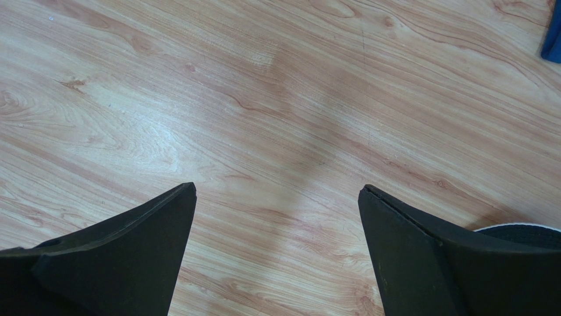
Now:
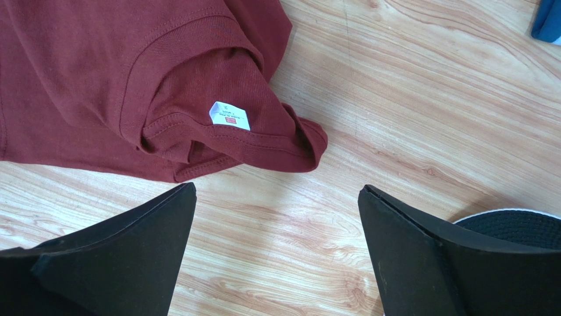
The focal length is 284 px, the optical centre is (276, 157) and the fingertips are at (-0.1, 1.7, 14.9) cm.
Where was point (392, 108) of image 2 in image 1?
[405, 121]
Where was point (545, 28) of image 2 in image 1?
[555, 49]
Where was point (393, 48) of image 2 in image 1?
[406, 65]
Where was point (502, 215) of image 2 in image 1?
[513, 229]
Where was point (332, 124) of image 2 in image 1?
[346, 134]
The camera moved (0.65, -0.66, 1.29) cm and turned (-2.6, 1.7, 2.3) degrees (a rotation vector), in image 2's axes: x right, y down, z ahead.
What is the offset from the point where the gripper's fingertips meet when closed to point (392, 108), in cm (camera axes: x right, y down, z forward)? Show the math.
Match in image 1: (405, 121)
Lens distortion: small
Corrected for the turn = (405, 121) rotated by (2.6, -1.7, -2.3) degrees = (394, 103)
Shift in y = 103 − 108 = -5 px, too small to triangulate
Depth by eye ≈ 25.4 cm
Right of the camera = (x − centre x) × depth ÷ focal length = (392 − 276) × 25.4 ÷ 284 = 10.4 cm
Down from the camera = (y − centre y) × depth ÷ focal length = (108 − 157) × 25.4 ÷ 284 = -4.4 cm
From the fingertips = (right, down, depth) − fingertips = (10.4, -4.4, 25.4) − (-0.1, 1.7, 14.9) = (10.5, -6.1, 10.5) cm
Between the fingers? no
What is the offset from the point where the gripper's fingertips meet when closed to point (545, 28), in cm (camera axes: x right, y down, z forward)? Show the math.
Match in image 1: (555, 49)
Lens distortion: small
Corrected for the turn = (555, 49) rotated by (2.6, -1.7, -2.3) degrees = (539, 26)
Shift in x = 539 − 545 = -6 px, too small to triangulate
Depth by eye ≈ 23.1 cm
Right of the camera ≈ 22.1 cm
Down from the camera ≈ -10.6 cm
From the fingertips = (right, down, depth) − fingertips = (22.1, -10.6, 23.1) − (-0.1, 1.7, 14.9) = (22.2, -12.3, 8.2) cm
Between the fingers? no
